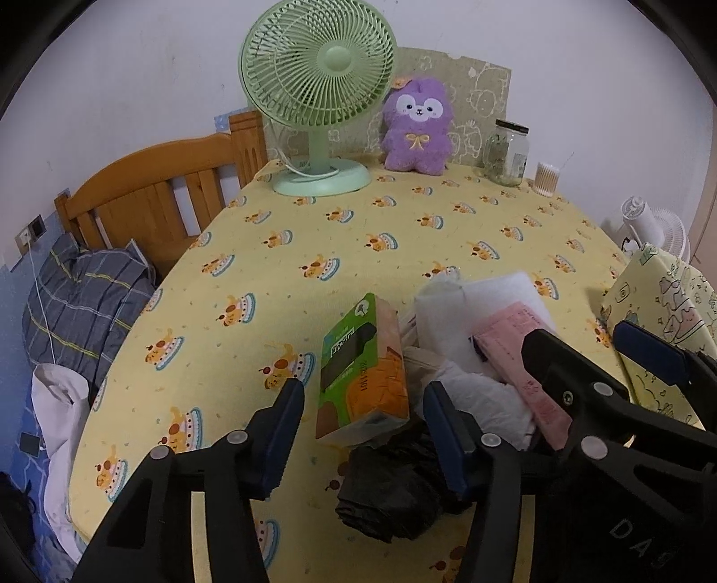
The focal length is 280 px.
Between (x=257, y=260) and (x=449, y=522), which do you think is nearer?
(x=449, y=522)

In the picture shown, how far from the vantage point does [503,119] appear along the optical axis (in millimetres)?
456

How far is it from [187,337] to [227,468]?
0.605ft

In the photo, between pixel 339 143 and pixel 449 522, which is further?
pixel 339 143

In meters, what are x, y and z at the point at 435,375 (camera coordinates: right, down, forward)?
(0.037, 0.031, 0.133)

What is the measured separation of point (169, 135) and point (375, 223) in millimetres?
630

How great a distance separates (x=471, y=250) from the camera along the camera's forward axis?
0.286 metres

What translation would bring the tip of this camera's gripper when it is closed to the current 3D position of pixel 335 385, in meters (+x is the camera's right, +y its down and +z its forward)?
(-0.013, 0.002, 0.005)

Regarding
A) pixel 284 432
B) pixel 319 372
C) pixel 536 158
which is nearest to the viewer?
pixel 284 432

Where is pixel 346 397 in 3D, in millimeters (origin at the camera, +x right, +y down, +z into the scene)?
(-7, 39, 124)

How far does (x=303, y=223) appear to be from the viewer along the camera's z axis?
0.324 m

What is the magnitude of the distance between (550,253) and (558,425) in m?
0.285

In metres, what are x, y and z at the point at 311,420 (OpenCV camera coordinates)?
(-0.030, 0.064, 0.155)

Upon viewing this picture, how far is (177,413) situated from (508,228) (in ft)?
1.379

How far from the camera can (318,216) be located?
1.102 ft

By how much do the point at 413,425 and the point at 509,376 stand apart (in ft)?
0.185

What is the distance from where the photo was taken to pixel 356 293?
0.234m

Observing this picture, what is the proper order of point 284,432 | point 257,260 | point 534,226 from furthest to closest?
point 534,226 → point 257,260 → point 284,432

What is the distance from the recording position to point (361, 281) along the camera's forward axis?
0.244 m

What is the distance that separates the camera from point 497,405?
0.113 meters

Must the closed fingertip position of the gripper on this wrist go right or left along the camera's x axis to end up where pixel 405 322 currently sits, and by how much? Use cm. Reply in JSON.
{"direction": "right", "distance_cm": 3.0}

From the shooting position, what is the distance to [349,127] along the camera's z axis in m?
0.510

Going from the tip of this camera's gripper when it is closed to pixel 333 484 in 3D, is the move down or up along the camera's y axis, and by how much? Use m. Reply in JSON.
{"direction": "down", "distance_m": 0.057}

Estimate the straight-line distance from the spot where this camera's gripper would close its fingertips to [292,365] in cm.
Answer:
7.0

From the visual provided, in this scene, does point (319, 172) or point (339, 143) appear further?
point (339, 143)

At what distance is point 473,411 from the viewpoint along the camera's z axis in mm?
116

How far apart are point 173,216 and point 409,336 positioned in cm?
77.9
